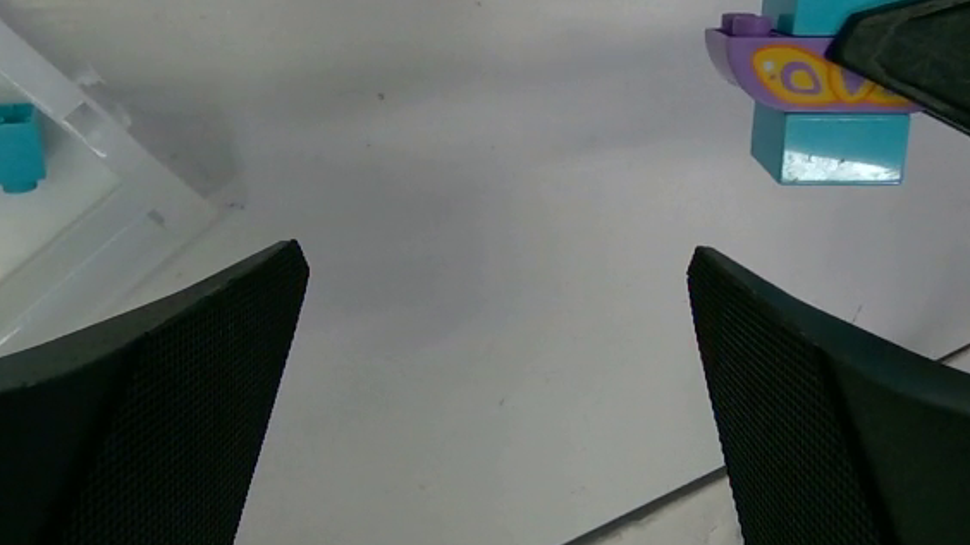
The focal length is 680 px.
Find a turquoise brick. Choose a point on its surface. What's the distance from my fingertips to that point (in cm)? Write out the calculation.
Where the fingertips would meet: pixel (493, 256), depth ≈ 14.9 cm
Turquoise brick: pixel (800, 146), depth ≈ 17.0 cm
Ahead = object depth − fingertip depth = 17.0 − 14.9 = 2.1 cm
Right of the fingertips ≈ 7.7 cm
Down from the fingertips ≈ -2.5 cm
Straight-line distance = √(ahead² + right² + down²) = √(2.1² + 7.7² + (-2.5)²) = 8.4 cm
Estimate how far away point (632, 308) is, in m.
0.41
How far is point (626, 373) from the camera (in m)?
0.41
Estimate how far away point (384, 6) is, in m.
0.30
